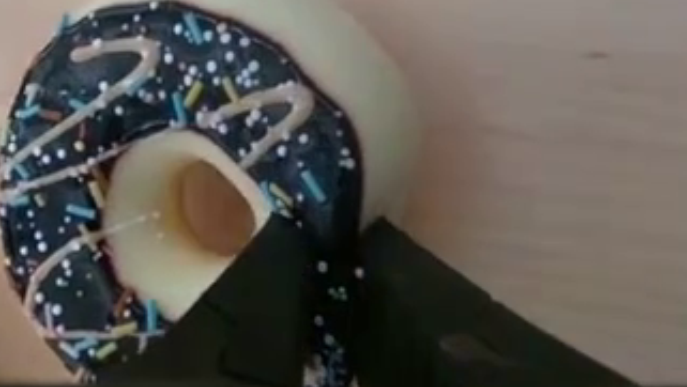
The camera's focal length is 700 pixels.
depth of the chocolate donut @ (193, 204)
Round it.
12 cm
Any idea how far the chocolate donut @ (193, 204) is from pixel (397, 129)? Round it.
4 cm
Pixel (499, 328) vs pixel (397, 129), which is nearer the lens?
pixel (499, 328)
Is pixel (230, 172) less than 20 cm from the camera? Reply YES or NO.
YES
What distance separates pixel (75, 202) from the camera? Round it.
11 cm
